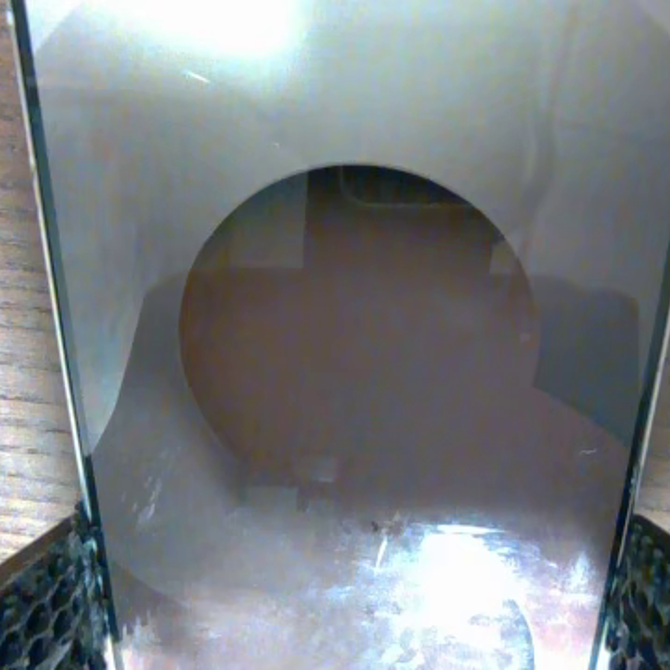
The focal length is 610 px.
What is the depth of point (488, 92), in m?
0.074
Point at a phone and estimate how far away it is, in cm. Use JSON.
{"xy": [367, 187], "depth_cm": 7.8}
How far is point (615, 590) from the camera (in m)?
0.099
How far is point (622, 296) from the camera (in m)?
0.084
